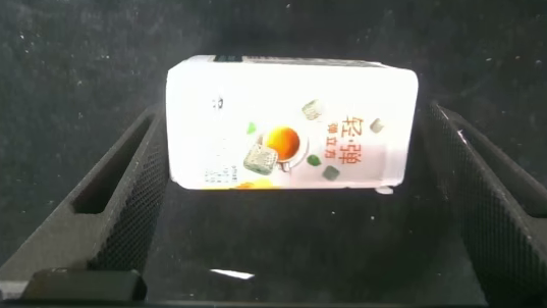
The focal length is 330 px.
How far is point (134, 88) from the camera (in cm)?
13.5
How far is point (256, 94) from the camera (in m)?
0.10
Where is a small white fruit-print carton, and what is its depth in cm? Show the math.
Position in the image: (289, 124)
Edges: (167, 121), (412, 126)
Size in the image = √((412 − 167)² + (126 − 121)²) = 245 px
Actual size ≈ 7.8 cm
Distance = focal length × actual size / size in the image = 330 × 7.8 / 245 = 10.5 cm
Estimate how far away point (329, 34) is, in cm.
13.7
